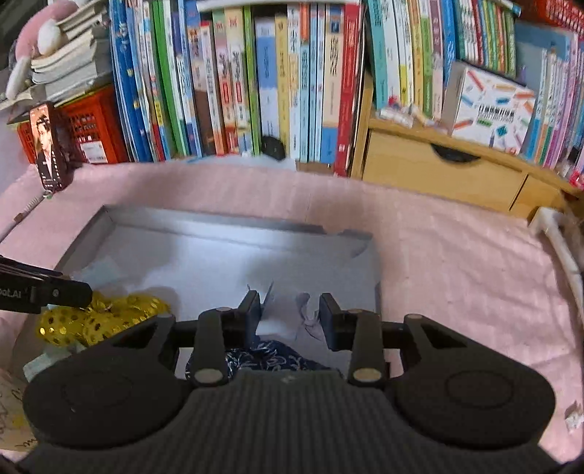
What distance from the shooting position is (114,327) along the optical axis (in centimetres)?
15.0

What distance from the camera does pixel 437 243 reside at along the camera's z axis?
273mm

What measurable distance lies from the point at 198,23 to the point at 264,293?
342mm

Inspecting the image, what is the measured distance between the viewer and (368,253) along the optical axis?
236 millimetres

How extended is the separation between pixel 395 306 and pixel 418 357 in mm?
173

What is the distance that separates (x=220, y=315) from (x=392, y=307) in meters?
0.18

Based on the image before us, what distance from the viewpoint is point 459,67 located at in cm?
24.1

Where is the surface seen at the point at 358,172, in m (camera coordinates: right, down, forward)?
(0.093, -0.080, 0.352)

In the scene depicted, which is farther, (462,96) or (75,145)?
(75,145)

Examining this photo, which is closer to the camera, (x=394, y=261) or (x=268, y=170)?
(x=394, y=261)

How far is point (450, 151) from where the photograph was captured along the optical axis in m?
0.29

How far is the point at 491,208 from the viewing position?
1.023ft

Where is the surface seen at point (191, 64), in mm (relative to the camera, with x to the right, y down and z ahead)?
(-134, -232, 307)

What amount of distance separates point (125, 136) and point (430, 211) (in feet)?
1.55

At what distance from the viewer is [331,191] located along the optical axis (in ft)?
1.10

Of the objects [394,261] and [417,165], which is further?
[417,165]

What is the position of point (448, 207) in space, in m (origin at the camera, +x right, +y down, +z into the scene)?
(0.211, -0.033, 0.316)

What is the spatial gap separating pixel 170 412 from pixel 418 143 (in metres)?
0.34

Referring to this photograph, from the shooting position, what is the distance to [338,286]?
0.764ft

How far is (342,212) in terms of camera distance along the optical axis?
1.011ft

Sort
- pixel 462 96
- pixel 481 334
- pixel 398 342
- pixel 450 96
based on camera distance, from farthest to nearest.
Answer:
pixel 450 96 > pixel 462 96 > pixel 481 334 > pixel 398 342

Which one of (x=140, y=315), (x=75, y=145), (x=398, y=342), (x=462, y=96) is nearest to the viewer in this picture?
(x=398, y=342)

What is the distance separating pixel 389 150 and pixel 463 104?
0.384ft
